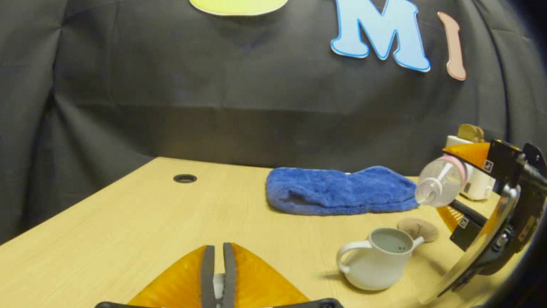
Compute the depth of the point at (278, 283) in camera coordinates. [inches]
Answer:
3.6in
Check whether the distance from the camera to the point at (88, 22) is below 10in.
Answer:
Nope
Can you tell how far the point at (165, 212) is from the camera (inches)?
Answer:
14.5in
From where the camera sits, does the point at (253, 24) lie nearer than the point at (187, 241)?
Answer:
Nope
